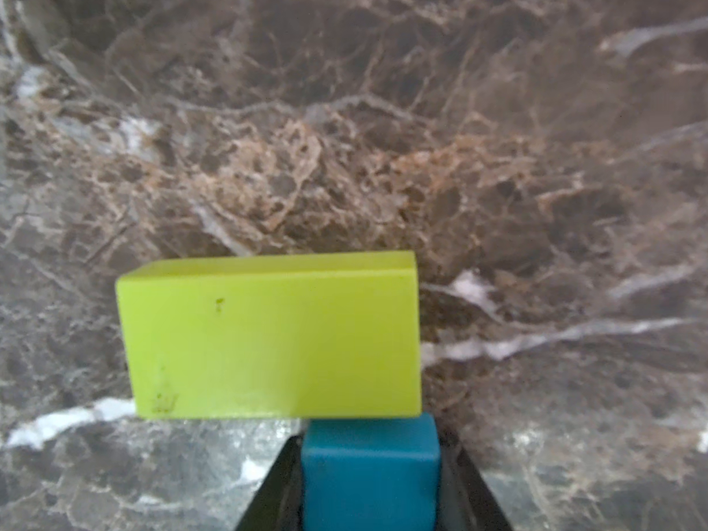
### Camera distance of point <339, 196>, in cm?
I'd estimate 8.6 centimetres.

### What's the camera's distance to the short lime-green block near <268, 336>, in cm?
Its depth is about 7.9 centimetres.

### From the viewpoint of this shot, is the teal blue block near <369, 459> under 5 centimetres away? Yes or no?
No.

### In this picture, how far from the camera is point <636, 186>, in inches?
Its depth is about 3.1 inches.

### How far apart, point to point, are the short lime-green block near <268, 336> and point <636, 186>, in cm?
Best guess: 8.2 centimetres.

